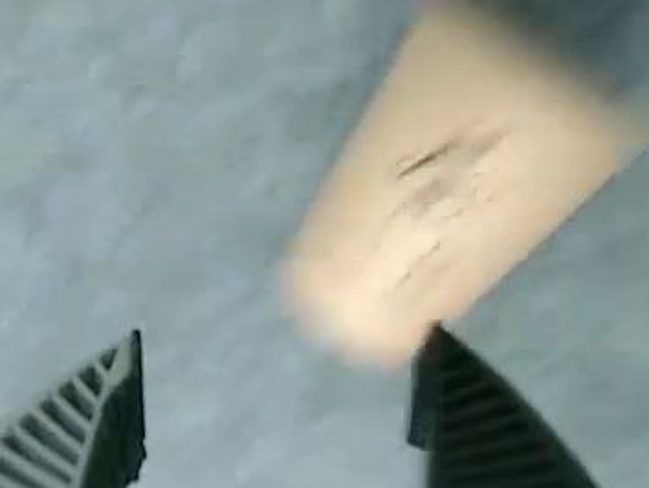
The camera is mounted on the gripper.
What is the distance between the camera and the surface at x=220, y=268? (Unit: mm) Answer in a sentence.
The surface at x=220, y=268 is at a depth of 281 millimeters.

I'm wondering how far the surface at x=270, y=421 is from the surface at x=286, y=426. (Unit: mm) Answer in a sentence.
The surface at x=286, y=426 and the surface at x=270, y=421 are 6 millimeters apart.

How far away does the surface at x=270, y=421 sit from the point where this was shot? (Unit: mm) Answer in a sentence.
From the lens, the surface at x=270, y=421 is about 286 millimeters away.

From the camera, how far is the surface at x=286, y=426? (Unit: mm) Answer in a sentence.
The depth of the surface at x=286, y=426 is 285 millimeters.

How far does the camera sit from the surface at x=158, y=257? (Unit: mm) Answer in a sentence.
The depth of the surface at x=158, y=257 is 284 millimeters.

How far away from the viewer does the surface at x=99, y=33 sit? (Unit: mm) Answer in a sentence.
The distance between the lens and the surface at x=99, y=33 is 269 millimeters.

Straight-line distance, the surface at x=558, y=382 to the surface at x=158, y=257? (Unit: mm) Answer in a sentence.
The distance from the surface at x=558, y=382 to the surface at x=158, y=257 is 134 millimeters.

